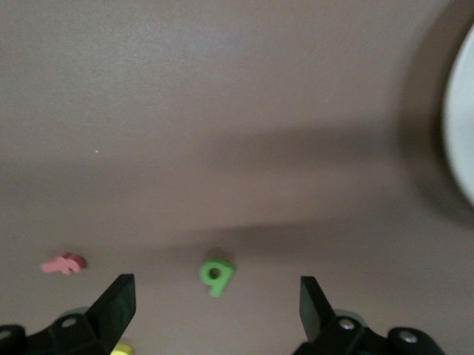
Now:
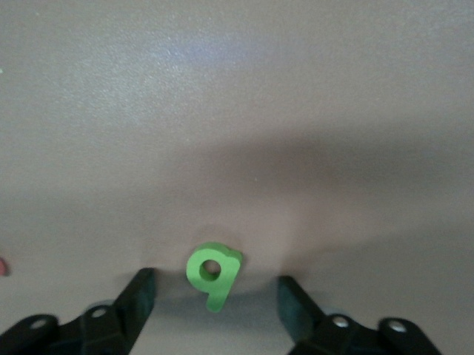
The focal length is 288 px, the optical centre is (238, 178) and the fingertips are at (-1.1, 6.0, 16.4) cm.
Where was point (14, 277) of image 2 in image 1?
[89, 270]
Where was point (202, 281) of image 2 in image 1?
[208, 278]
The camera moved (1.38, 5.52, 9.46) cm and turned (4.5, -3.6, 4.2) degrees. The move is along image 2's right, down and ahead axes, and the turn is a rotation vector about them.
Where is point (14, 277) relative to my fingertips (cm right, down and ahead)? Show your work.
Match in image 1: (89, 270)
Lens distortion: small
Without the rotation = (89, 270) rotated by (-4.5, 3.6, -4.2) degrees = (115, 303)
Shift in x = 115 - 14 = 101 px
Pixels from centre = 115 - 238 = -123 px
Depth = (focal length * move right - pixels from centre * move ahead) / shift = (288 * 1.38 - (-123) * 9.46) / 101 = (397.44 - (-1163.58)) / 101 = 1561.02 / 101 = 15.5 cm
Right of the camera ≈ -12.3 cm
Down from the camera ≈ 5.4 cm
From the fingertips = (right, down, depth) - fingertips = (-12.3, 5.4, 15.5) - (-1.1, 6.0, 16.4) = (-11.2, -0.6, -0.9) cm
Would the fingertips close on that exact spot? no
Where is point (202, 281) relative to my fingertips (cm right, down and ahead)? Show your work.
Match in image 1: (208, 278)
Lens distortion: small
Without the rotation = (208, 278) rotated by (-4.5, 3.6, -4.2) degrees = (234, 305)
Shift in x = 234 - 202 = 32 px
Pixels from centre = 234 - 238 = -4 px
Depth = (focal length * move right - pixels from centre * move ahead) / shift = (288 * 1.38 - (-4) * 9.46) / 32 = (397.44 - (-37.84)) / 32 = 435.28 / 32 = 13.6 cm
Right of the camera = (x - centre x) * depth / focal length = (202 - 238) * 13.6 / 288 = -1.7 cm
Down from the camera = (y - centre y) * depth / focal length = (281 - 178) * 13.6 / 288 = 4.9 cm
From the fingertips = (right, down, depth) - fingertips = (-1.7, 4.9, 13.6) - (-1.1, 6.0, 16.4) = (-0.6, -1.1, -2.8) cm
Would the fingertips close on that exact spot? maybe
